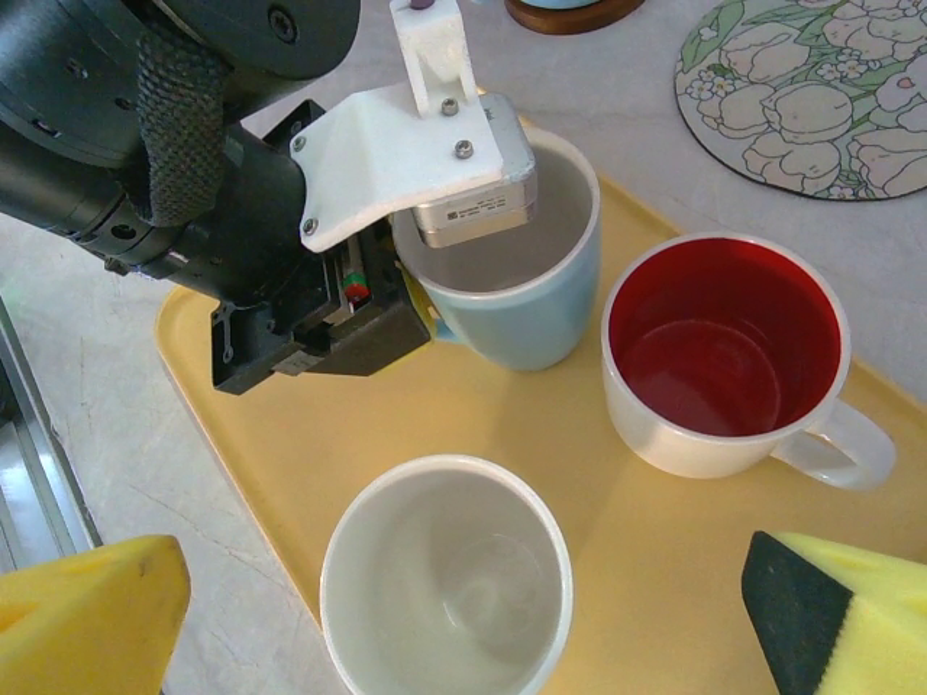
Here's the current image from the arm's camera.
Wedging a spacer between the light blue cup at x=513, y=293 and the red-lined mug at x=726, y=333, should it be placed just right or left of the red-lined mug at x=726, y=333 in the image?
Left
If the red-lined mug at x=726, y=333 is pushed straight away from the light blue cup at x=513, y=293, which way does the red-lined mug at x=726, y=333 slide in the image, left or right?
Right
